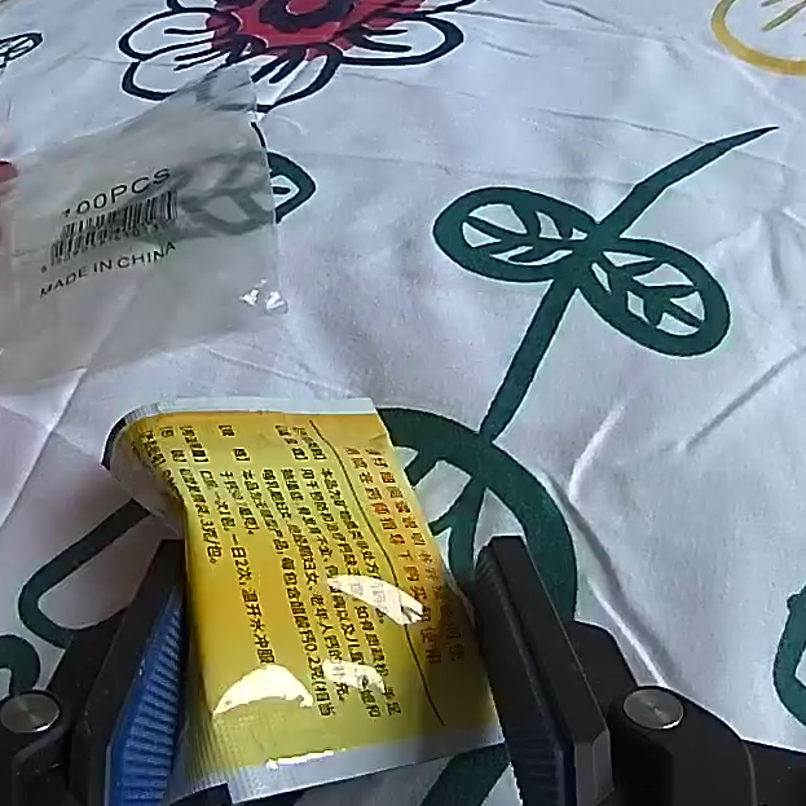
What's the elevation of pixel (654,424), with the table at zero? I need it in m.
It's 0.000 m up.
